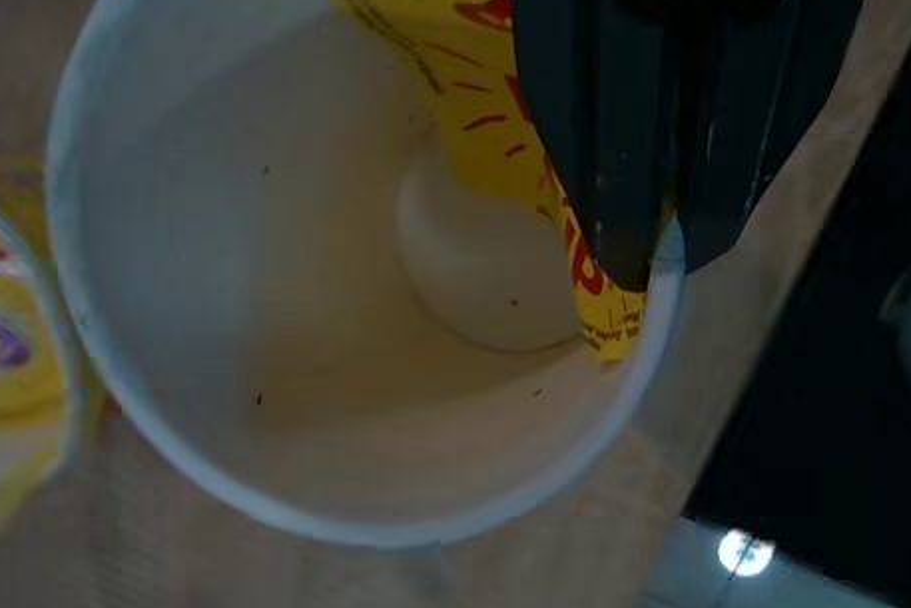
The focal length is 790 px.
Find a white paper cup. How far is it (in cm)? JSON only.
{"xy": [238, 132], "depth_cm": 13.1}
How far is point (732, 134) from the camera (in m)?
0.075
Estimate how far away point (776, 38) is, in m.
0.066
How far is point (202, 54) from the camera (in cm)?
11.3
